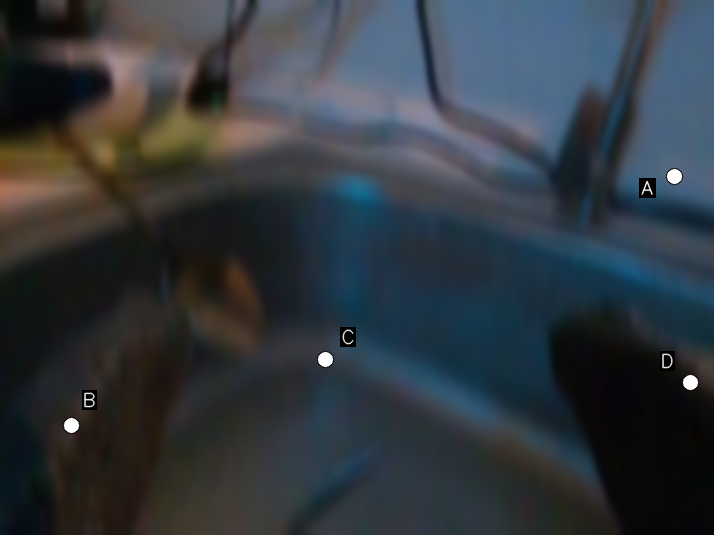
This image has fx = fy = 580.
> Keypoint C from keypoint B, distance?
Looks like 440 mm.
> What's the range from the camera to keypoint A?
Its depth is about 438 mm.
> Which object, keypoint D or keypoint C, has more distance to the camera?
Keypoint C sits farther back.
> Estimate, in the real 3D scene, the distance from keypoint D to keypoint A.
I'd say 424 mm.
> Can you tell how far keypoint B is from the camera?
About 60 mm from the camera.
